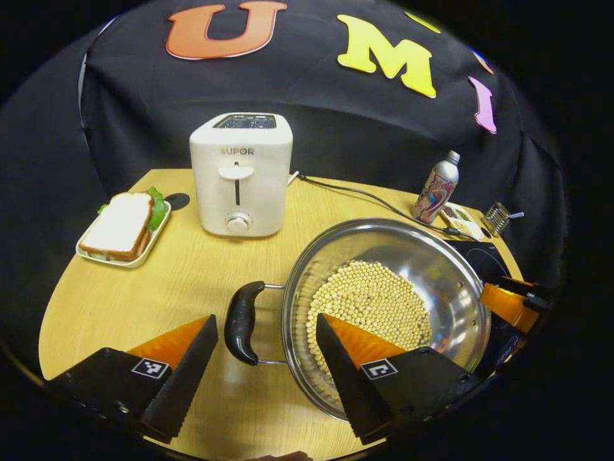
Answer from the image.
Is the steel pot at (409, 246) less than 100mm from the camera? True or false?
False.

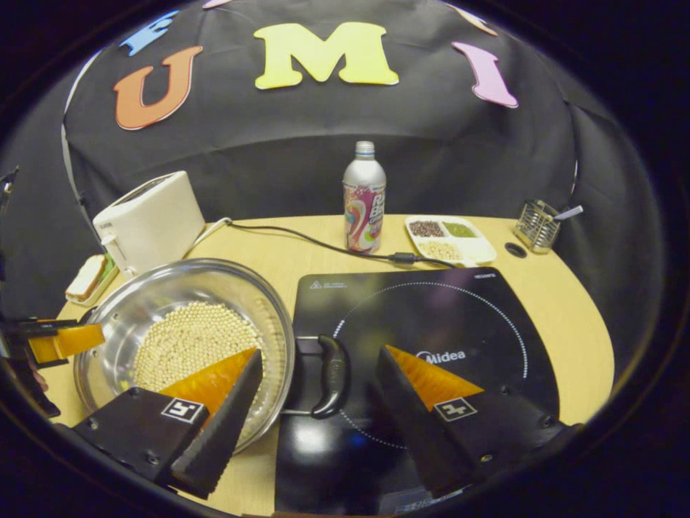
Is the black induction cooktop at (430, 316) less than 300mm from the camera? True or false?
True.

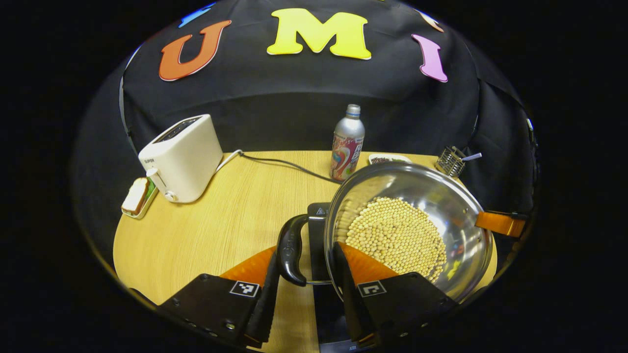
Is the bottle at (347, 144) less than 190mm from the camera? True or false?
False.

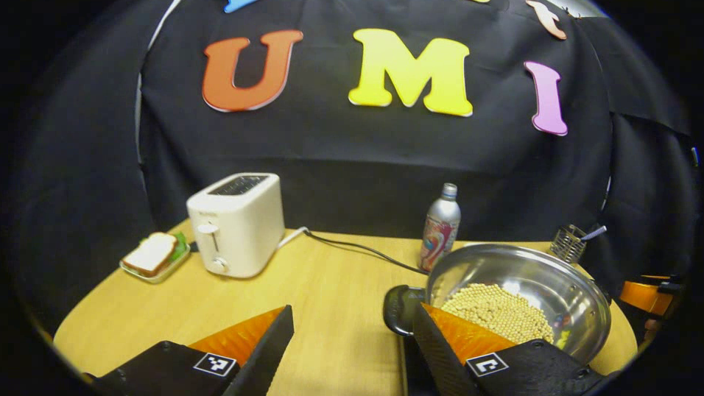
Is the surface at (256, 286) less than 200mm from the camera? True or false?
False.

